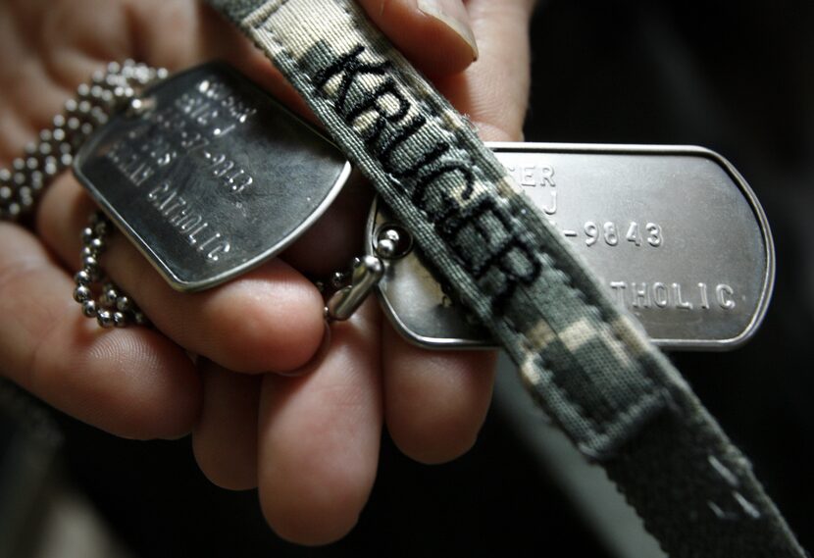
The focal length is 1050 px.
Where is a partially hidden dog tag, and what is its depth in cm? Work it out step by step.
Location: (624, 240)
Edge pixels: (371, 252), (768, 234)
Span in the image = √((768 − 371)² + (252 − 234)²) = 397 px
Actual span ≈ 5.0 cm
Depth = focal length × actual span ÷ span in the image = 1050 × 5.0 ÷ 397 = 13.2 cm
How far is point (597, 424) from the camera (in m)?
0.122
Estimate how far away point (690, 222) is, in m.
0.132
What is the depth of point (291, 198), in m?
0.132
